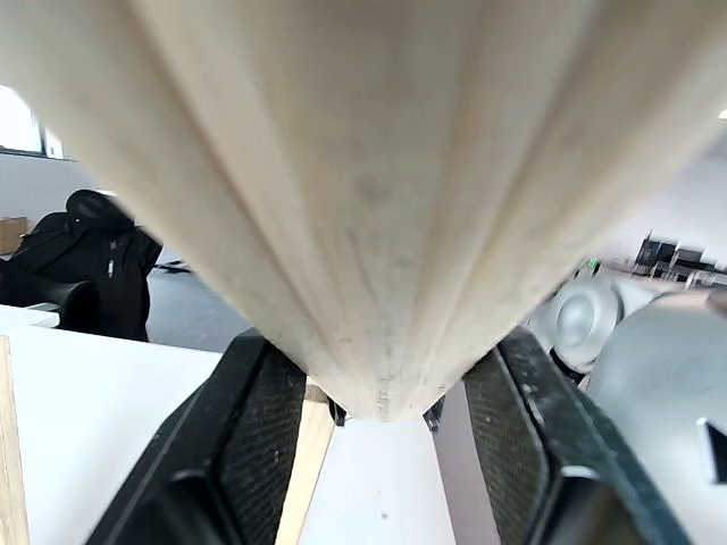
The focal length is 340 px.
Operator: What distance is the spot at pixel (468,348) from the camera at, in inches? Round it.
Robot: about 3in
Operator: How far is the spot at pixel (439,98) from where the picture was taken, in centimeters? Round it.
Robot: about 3cm
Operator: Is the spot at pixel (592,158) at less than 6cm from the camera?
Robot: yep
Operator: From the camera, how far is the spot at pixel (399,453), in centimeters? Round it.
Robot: about 51cm
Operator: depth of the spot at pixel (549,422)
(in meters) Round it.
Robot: about 0.06m
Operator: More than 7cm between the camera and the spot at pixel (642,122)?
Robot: nope
